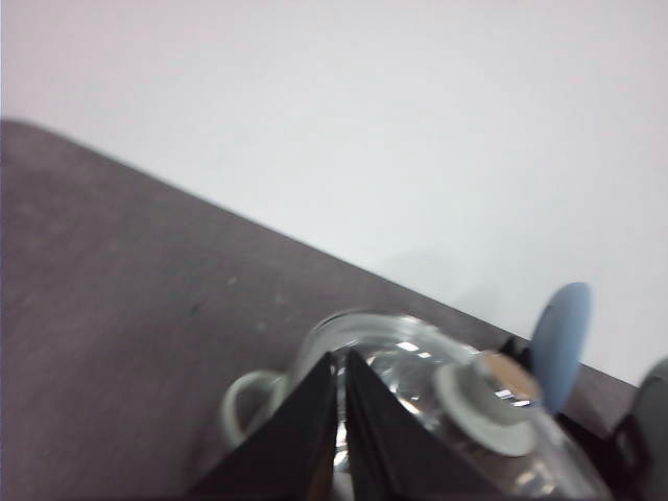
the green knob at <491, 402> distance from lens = 28.7 centimetres
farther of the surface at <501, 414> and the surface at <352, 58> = the surface at <352, 58>
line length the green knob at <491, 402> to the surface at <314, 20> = 57.8 centimetres
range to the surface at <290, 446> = 8.1 centimetres
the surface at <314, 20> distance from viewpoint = 66.8 centimetres
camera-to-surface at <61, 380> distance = 37.0 centimetres
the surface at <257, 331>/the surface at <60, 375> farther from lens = the surface at <257, 331>
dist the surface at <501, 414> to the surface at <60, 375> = 32.9 centimetres
